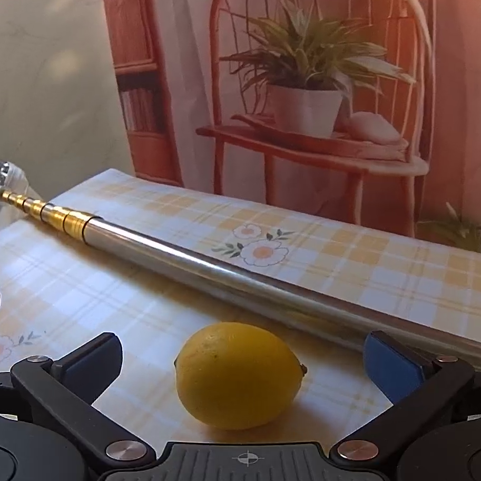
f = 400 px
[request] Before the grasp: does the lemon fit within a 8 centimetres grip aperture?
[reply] Yes.
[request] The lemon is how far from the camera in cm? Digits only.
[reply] 16.9
